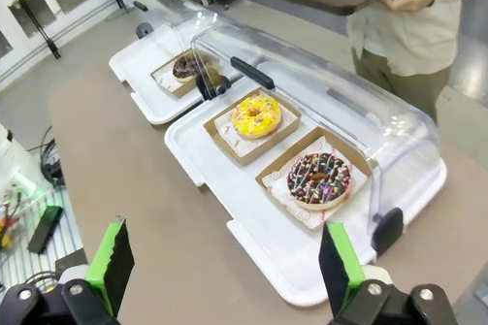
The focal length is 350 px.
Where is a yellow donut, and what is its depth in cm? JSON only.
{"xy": [257, 116], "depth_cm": 63.4}
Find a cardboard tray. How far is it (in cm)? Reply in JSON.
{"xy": [278, 136], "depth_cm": 60.0}
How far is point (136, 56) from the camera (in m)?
1.054
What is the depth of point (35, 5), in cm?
358.7
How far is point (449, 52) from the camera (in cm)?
70.1
